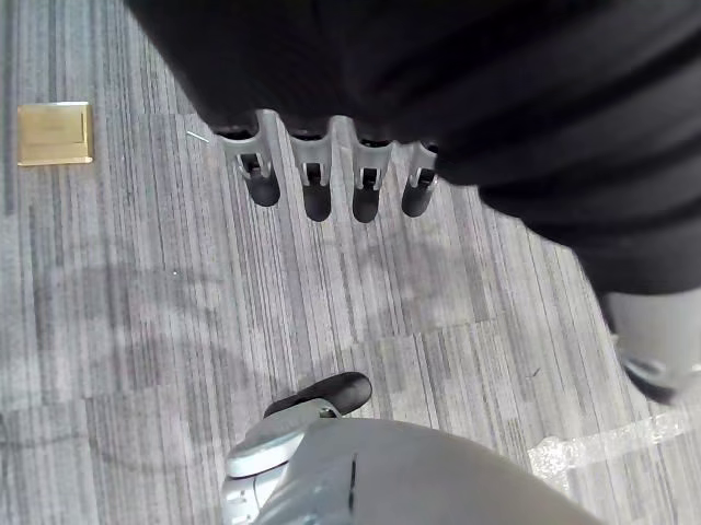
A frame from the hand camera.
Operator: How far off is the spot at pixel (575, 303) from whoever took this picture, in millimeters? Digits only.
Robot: 681
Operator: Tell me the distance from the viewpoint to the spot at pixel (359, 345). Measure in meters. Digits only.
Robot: 0.611
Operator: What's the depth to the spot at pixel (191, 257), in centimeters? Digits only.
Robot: 58.9
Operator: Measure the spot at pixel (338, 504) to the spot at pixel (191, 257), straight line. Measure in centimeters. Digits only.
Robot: 55.6
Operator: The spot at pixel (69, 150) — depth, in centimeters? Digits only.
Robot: 59.3
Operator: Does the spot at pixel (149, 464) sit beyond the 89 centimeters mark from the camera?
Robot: no
